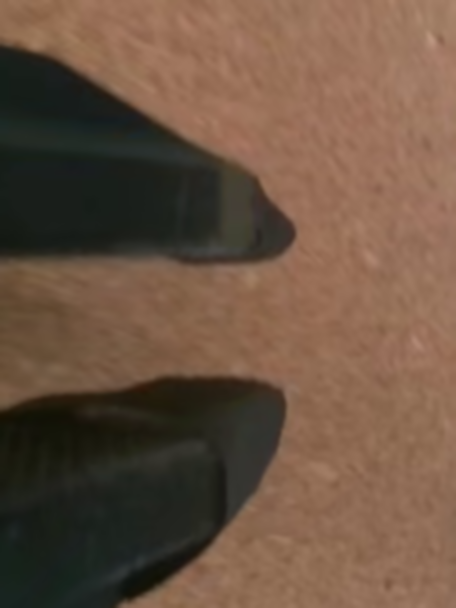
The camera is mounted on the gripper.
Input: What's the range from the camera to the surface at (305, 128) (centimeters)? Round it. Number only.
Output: 19
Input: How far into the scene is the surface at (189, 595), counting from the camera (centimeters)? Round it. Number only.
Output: 17
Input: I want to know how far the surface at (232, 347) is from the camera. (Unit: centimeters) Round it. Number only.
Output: 18
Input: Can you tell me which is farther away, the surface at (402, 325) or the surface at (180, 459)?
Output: surface at (402, 325)
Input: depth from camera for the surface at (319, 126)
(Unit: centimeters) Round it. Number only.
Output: 20
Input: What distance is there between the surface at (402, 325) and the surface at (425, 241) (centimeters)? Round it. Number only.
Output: 2
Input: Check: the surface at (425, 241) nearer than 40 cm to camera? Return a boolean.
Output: true
